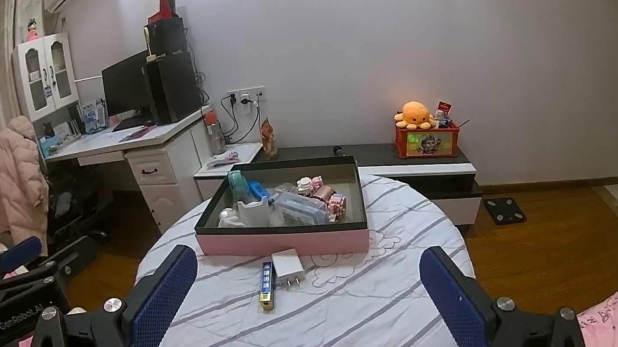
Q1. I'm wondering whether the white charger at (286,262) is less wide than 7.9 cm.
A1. yes

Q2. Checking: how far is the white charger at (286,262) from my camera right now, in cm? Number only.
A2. 37.4

